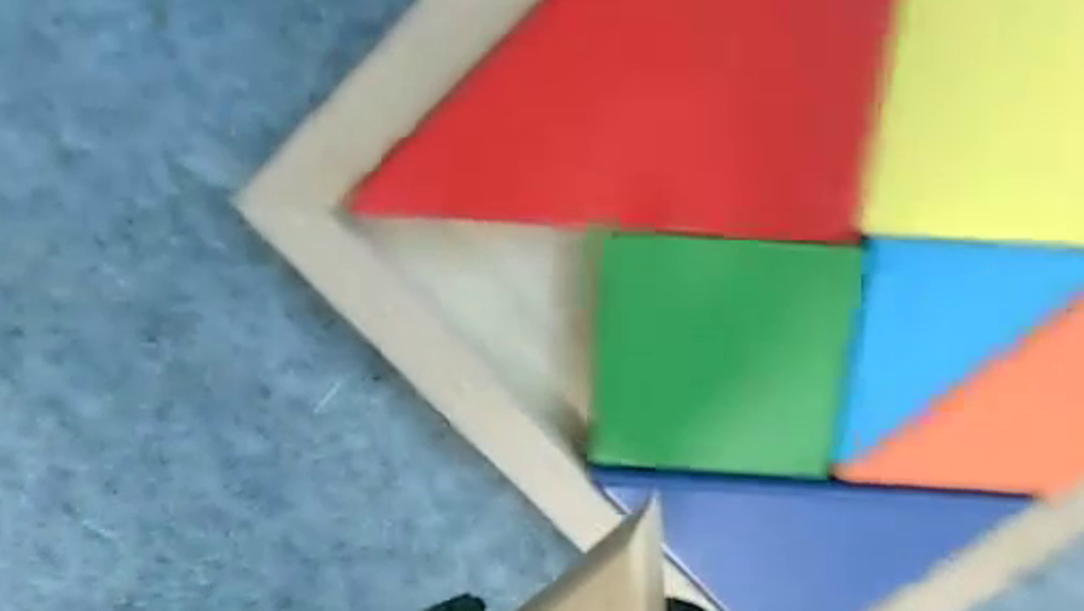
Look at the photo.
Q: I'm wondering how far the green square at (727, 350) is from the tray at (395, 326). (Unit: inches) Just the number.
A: 1.9
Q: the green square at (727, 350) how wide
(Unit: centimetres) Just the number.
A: 3.6
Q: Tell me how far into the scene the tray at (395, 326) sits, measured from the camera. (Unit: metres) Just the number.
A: 0.137
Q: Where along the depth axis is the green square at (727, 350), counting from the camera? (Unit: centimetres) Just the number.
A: 13.5
